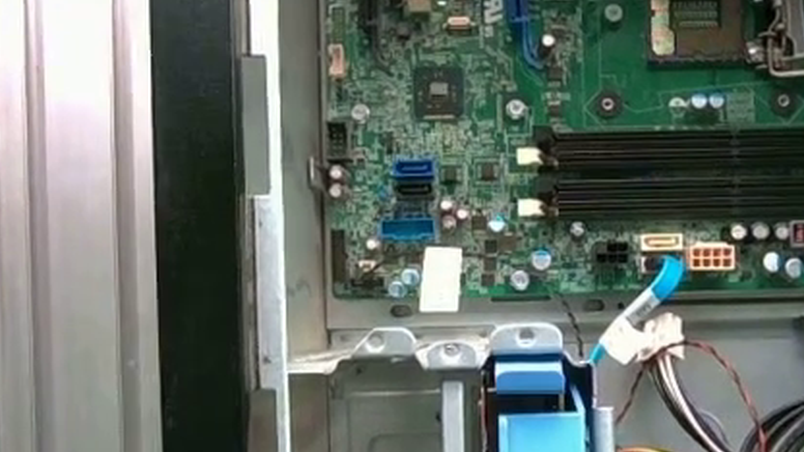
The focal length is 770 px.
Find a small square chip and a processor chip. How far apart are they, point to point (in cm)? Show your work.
Small square chip: pixel (439, 85), depth ~ 32.4 cm
Processor chip: pixel (696, 12), depth ~ 32.5 cm
Offset in the image plane ~ 11.4 cm
Depth offset = 32.5 - 32.4 = 0.1 cm
Distance = sqrt(offset in the image plane**2 + depth offset**2) = sqrt(11.4**2 + 0.1**2) = 11.4 cm
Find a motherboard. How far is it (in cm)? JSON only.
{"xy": [576, 89], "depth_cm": 32.6}
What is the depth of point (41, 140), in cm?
34.4
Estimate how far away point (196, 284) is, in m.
0.168
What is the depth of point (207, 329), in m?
0.168
